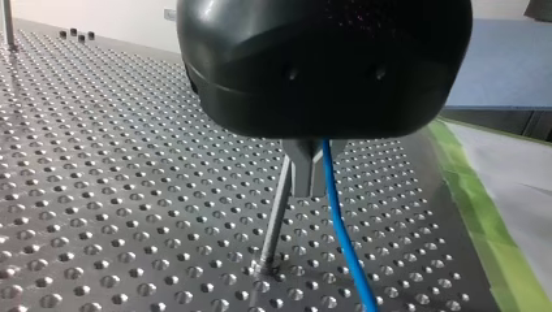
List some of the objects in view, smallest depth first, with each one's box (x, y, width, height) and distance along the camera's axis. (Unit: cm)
metal rod: [259, 156, 33, 112]; 21.8 cm
green tape: [430, 121, 122, 191]; 27.8 cm

